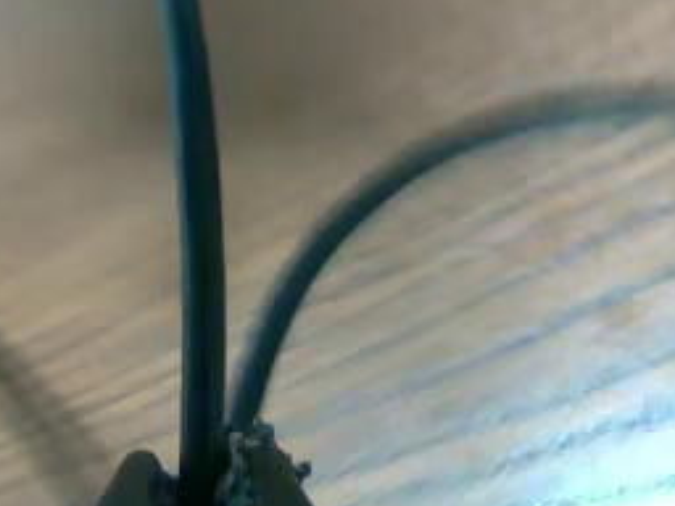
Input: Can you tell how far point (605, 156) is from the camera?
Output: 19.9 cm
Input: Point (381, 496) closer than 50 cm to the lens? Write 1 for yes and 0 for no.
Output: 1
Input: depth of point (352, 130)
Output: 20.5 cm
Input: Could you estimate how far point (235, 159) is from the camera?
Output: 20.9 cm
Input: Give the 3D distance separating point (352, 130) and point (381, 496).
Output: 8.6 cm
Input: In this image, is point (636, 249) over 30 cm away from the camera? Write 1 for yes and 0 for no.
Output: 0
